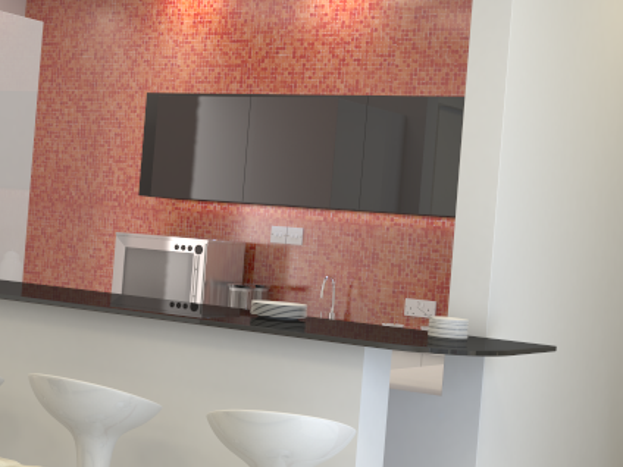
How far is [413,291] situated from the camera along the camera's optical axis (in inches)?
300

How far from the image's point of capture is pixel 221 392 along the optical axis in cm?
451

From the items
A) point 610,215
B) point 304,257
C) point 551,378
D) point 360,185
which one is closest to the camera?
point 551,378

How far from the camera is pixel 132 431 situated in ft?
15.4

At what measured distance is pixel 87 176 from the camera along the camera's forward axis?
8961 millimetres

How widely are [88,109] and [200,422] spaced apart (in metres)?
4.83

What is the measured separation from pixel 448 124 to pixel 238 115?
4.63ft

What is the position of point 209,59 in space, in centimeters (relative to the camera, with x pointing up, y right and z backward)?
(113, -67, -846)

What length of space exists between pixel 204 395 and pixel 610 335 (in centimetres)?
215

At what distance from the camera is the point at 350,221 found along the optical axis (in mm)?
7855

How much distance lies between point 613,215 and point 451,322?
156 cm

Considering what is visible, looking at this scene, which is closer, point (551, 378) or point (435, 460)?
point (435, 460)

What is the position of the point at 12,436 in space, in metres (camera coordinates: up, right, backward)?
(-0.79, -1.16, -5.01)

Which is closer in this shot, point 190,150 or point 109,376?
point 109,376

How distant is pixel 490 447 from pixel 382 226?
3.08 m

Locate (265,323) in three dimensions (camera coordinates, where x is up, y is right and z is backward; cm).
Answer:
(-31, -16, -448)

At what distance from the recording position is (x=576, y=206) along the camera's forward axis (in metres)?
5.37

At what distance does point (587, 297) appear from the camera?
555 centimetres

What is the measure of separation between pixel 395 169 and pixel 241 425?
3.72 meters

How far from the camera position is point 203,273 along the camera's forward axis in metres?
7.84

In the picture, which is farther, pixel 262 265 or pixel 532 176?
pixel 262 265

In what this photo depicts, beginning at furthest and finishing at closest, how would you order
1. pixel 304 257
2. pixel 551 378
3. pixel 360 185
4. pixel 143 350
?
pixel 304 257 → pixel 360 185 → pixel 551 378 → pixel 143 350

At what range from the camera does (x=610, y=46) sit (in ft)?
18.3
